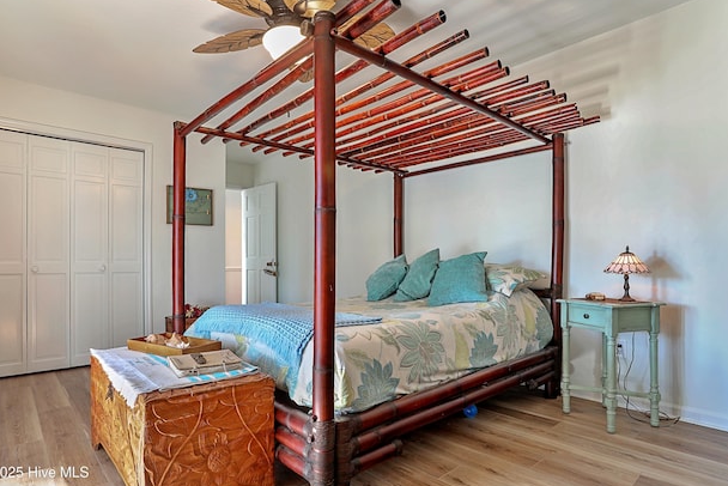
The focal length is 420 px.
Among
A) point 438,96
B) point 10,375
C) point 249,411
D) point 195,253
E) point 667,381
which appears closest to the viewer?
point 249,411

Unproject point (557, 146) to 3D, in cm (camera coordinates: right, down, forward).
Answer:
(134, -67, 290)

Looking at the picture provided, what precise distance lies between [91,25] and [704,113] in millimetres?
3744

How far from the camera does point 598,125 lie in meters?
2.87

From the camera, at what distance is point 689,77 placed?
8.22 ft

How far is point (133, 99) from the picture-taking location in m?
3.86

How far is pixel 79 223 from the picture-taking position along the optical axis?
12.3ft

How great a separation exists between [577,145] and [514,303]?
123cm

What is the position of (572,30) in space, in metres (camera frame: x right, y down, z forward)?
(1.37, -1.40, 2.75)

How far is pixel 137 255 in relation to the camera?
4076 millimetres

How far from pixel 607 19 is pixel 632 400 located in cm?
243

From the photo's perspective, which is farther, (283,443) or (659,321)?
(659,321)

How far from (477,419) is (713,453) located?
44.6 inches

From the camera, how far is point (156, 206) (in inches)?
164

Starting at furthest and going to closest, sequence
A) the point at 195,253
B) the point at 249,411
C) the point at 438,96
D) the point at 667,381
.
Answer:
1. the point at 195,253
2. the point at 667,381
3. the point at 438,96
4. the point at 249,411

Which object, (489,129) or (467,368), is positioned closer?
(467,368)

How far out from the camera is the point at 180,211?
8.17ft

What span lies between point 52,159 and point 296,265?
8.94 ft

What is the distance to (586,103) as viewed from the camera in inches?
116

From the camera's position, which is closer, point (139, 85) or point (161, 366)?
point (161, 366)

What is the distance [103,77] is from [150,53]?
70 centimetres

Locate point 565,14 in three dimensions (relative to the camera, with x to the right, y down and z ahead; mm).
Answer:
(1231, -1392, 2552)

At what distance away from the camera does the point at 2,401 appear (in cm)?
279
